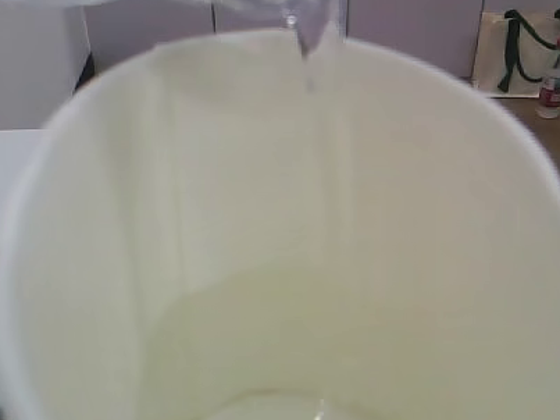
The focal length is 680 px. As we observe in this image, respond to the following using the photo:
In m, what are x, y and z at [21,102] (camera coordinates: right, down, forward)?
(-0.539, -0.225, 1.420)

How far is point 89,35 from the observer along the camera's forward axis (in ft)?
6.51

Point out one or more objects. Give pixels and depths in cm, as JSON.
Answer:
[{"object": "small bottle", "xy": [553, 95], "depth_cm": 192.9}, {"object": "bag", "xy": [534, 46], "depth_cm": 197.3}]

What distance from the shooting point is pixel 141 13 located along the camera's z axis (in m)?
1.96

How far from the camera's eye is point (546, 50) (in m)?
1.98

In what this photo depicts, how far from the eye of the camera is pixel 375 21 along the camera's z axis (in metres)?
2.01

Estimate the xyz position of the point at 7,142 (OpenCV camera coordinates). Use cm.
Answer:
(-18.6, -4.6, 46.7)

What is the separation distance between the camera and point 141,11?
195.7 cm

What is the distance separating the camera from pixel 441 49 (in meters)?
2.07

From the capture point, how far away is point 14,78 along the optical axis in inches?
54.55

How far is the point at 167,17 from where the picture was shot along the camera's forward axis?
1972mm
